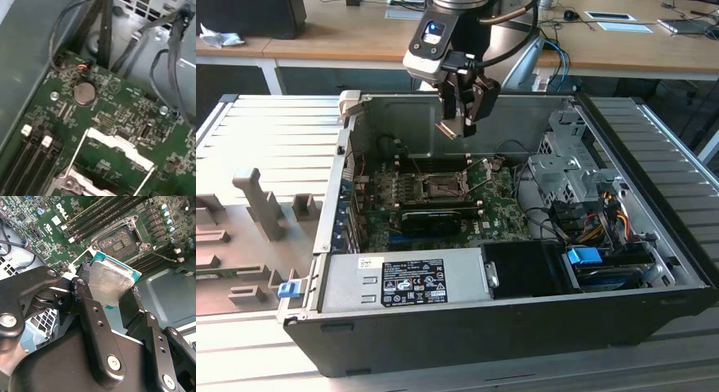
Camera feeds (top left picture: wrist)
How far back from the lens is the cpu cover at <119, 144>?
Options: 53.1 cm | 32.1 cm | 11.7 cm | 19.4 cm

32.1 cm

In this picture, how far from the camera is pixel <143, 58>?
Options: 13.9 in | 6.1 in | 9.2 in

13.9 in

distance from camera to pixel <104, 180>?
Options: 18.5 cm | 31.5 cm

31.5 cm

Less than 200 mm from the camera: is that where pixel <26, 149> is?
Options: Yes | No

No

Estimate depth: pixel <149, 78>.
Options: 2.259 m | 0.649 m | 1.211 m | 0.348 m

0.348 m

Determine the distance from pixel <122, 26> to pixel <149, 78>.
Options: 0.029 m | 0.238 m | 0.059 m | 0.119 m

0.059 m

